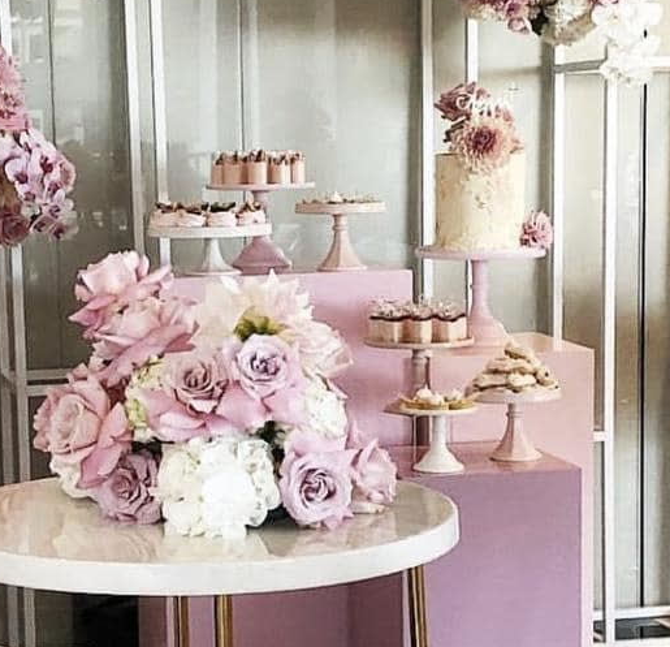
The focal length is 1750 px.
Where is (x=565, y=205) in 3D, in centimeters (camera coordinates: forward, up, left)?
(492, 33, -64)

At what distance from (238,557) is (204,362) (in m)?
0.27

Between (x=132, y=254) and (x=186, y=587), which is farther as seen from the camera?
(x=132, y=254)

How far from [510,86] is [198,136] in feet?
2.86

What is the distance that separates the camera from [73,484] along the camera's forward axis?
7.89ft

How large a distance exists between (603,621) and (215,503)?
2.94m

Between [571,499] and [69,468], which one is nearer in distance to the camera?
[69,468]

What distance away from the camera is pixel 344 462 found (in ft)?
7.44

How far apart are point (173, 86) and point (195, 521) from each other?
103 inches

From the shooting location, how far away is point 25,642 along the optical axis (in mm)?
4507

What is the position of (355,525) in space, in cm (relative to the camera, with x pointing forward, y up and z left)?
(230, -27, -3)

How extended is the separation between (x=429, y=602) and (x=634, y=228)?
68.9 inches

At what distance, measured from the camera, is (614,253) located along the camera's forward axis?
4928mm

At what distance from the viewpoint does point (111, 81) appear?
15.1 ft

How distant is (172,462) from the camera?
2.22 metres

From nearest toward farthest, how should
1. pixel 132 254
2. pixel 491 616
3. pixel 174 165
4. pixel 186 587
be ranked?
pixel 186 587, pixel 132 254, pixel 491 616, pixel 174 165

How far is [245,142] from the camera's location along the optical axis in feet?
15.5

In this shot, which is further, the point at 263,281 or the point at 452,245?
the point at 452,245

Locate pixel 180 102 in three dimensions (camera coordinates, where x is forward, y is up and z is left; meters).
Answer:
(4.66, 0.59, 0.41)

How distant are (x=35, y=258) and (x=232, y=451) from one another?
2453 millimetres

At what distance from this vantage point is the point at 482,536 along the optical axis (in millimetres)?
3667

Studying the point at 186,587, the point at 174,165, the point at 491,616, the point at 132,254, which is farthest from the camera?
the point at 174,165

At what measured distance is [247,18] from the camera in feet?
15.4
